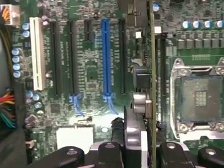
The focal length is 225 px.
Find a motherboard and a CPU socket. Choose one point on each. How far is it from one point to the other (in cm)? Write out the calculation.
Motherboard: pixel (90, 68), depth ≈ 27.5 cm
CPU socket: pixel (199, 95), depth ≈ 27.7 cm
Difference across the image ≈ 13.8 cm
Depth difference = 27.7 - 27.5 = 0.2 cm
Straight-line distance = sqrt(difference across the image^2 + depth difference^2) = sqrt(13.8^2 + 0.2^2) = 13.8 cm
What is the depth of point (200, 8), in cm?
27.0
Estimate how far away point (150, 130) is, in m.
0.12
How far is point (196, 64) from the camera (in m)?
0.28
